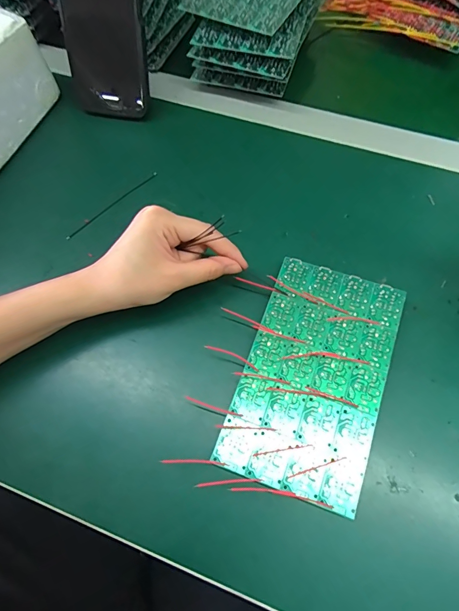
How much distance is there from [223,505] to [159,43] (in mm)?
486

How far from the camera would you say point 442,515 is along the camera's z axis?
24.5cm

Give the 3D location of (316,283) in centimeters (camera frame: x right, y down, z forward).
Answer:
(7.2, -1.8, 30.4)

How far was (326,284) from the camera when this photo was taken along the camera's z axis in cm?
30.3

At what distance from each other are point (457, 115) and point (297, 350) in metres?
0.476

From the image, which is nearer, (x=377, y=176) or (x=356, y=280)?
(x=356, y=280)

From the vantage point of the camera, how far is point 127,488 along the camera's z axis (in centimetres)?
27.0

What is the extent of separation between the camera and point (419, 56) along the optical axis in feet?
1.544

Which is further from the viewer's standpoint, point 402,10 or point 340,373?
point 402,10

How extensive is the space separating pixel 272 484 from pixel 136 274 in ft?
0.575

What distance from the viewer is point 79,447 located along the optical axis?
0.287 meters

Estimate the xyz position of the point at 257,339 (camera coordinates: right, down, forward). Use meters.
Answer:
(0.022, 0.027, 0.287)

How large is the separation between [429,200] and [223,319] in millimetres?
228

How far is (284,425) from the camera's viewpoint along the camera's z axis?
26.2 centimetres

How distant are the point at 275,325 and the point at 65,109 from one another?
35.8 cm

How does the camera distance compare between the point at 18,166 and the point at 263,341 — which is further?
the point at 18,166

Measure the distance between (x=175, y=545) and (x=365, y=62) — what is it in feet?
1.908

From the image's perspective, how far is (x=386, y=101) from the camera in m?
0.511

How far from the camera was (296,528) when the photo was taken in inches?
9.83

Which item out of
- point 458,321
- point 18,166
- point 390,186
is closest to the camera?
point 458,321

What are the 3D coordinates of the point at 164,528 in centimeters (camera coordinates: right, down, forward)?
(-4.6, 16.0, 25.8)

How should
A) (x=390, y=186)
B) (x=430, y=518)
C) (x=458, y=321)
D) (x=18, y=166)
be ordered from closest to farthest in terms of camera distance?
(x=430, y=518), (x=458, y=321), (x=390, y=186), (x=18, y=166)

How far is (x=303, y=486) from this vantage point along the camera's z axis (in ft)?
0.802
